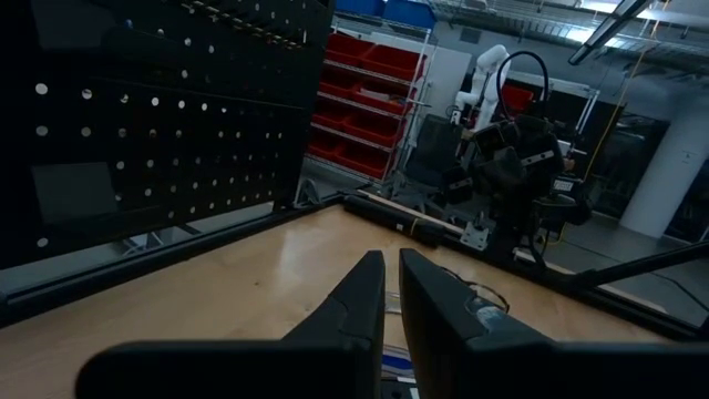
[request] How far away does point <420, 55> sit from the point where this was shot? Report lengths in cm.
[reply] 350.5 cm
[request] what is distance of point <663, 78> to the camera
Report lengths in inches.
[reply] 168.5 in
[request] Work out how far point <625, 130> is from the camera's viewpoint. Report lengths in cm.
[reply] 443.6 cm
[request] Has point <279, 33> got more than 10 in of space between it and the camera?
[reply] Yes
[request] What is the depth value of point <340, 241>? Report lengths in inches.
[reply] 24.9 in
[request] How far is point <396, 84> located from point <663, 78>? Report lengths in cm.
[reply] 338.6 cm
